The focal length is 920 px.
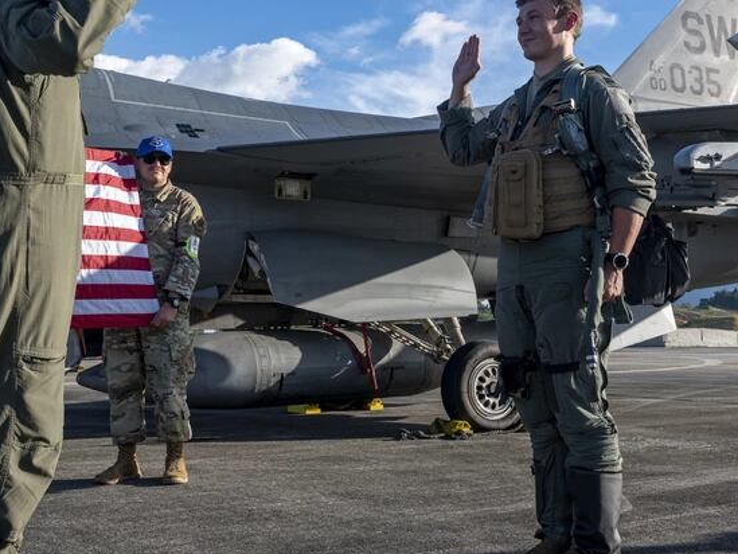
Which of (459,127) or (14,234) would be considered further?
(459,127)

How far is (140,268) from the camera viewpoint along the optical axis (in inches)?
241

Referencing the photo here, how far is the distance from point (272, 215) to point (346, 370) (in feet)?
4.90

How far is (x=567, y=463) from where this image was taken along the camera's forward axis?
10.7 feet

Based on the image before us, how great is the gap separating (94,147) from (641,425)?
5.15 metres

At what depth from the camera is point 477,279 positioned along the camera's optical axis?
9.39 metres

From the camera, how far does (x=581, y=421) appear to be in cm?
321

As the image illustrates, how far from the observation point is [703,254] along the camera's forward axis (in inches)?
405

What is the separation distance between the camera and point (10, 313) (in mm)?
2217

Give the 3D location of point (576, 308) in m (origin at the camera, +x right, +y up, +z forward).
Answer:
(0.71, -0.11, 3.24)

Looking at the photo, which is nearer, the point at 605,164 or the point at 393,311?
the point at 605,164

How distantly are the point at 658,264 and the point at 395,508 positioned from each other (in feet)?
5.43

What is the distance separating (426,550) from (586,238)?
51.5 inches

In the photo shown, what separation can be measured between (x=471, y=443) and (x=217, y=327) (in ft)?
9.68

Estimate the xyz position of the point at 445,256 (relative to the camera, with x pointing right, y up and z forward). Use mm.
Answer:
(682, 192, 8383)

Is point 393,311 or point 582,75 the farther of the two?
point 393,311

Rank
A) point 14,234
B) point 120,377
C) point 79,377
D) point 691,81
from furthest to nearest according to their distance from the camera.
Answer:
point 691,81 → point 79,377 → point 120,377 → point 14,234

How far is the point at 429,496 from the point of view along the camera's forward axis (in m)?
4.68

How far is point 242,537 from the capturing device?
3701 millimetres

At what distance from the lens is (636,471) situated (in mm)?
5435

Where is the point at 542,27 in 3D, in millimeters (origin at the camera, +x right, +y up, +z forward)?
(639, 927, 3445)

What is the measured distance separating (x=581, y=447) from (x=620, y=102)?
1206 millimetres

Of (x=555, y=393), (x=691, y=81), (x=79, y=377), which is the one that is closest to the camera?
(x=555, y=393)
